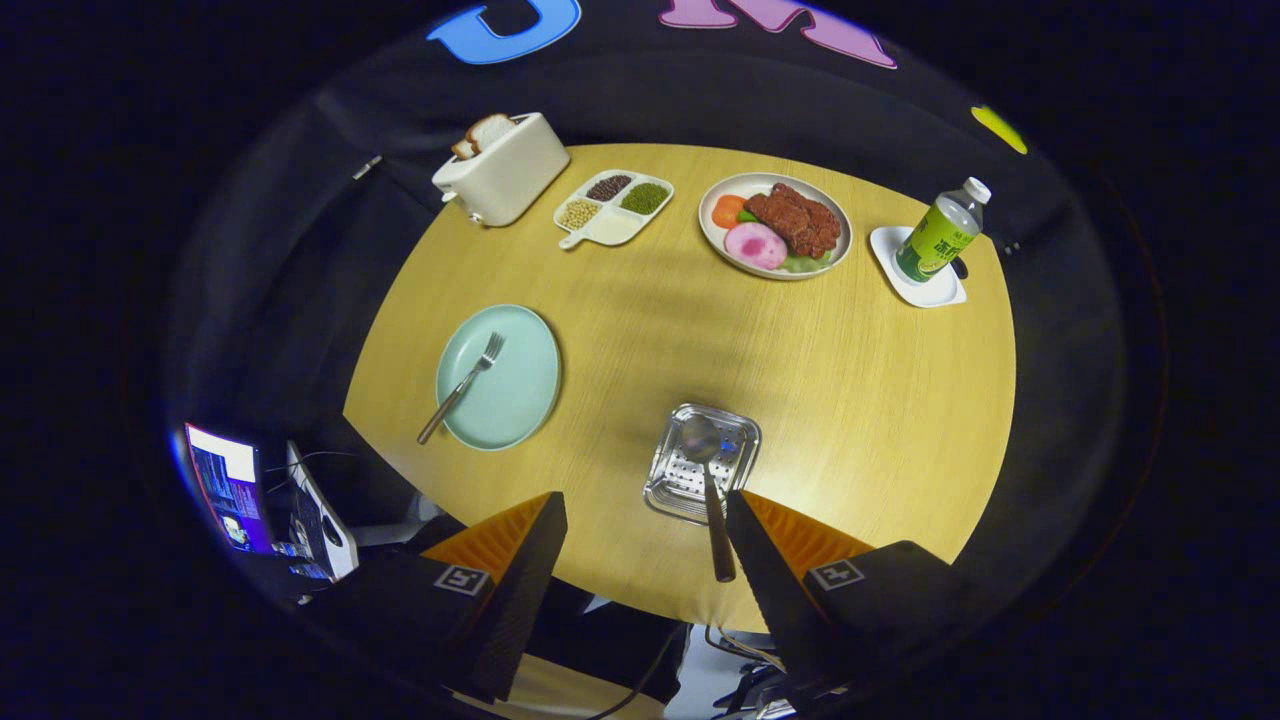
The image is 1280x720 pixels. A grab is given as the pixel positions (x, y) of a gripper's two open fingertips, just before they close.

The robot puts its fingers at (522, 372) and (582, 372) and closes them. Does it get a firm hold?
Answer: Yes

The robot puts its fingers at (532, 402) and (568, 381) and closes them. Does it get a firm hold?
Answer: No

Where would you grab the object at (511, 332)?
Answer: [[527, 373], [576, 373]]

